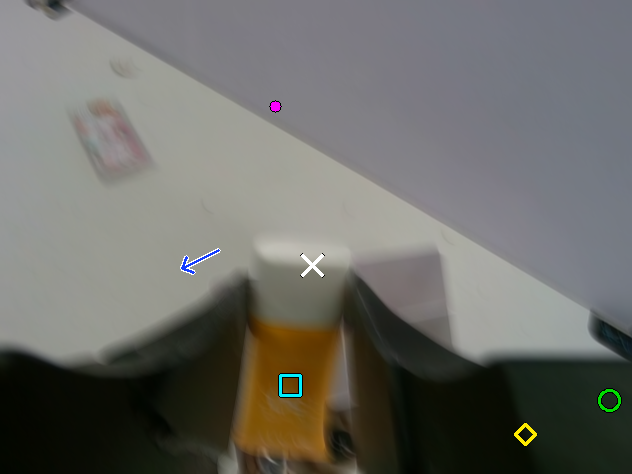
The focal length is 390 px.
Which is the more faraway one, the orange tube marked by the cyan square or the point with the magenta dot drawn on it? the point with the magenta dot drawn on it
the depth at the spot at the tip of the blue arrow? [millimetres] roughly 421 millimeters
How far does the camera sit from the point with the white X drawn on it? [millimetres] roughly 125 millimeters
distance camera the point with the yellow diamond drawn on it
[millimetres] roughly 31 millimeters
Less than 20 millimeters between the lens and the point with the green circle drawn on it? no
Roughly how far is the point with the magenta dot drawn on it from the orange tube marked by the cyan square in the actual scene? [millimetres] roughly 460 millimeters
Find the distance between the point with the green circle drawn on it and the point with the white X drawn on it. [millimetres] roughly 96 millimeters
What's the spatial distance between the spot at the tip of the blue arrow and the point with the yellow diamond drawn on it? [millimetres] roughly 423 millimeters
